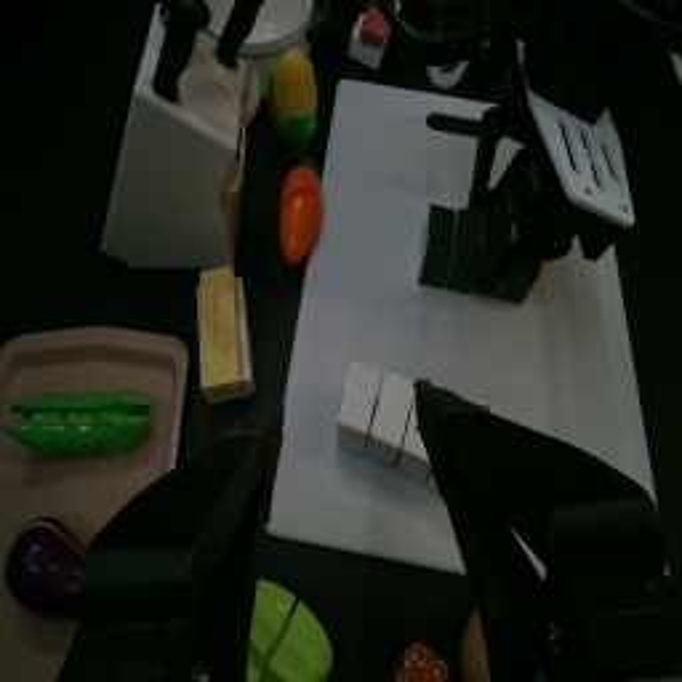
depth of the eggplant at (46, 563): 23.5 centimeters
the large plate at (110, 494) camera distance: 28.4 centimeters
camera range to the green pea pod at (78, 419): 27.7 centimeters
nearer item, the point at (384, 190) vs the yellow block at (230, 334): The yellow block at (230, 334)
camera-to-point at (379, 190) distance: 39.2 centimeters
larger camera distance the point at (656, 310) or the point at (97, 616): The point at (656, 310)
real distance the large plate at (110, 494) to the eggplant at (46, 563): 5.2 centimeters
lens-to-point at (163, 582) distance: 6.9 centimeters
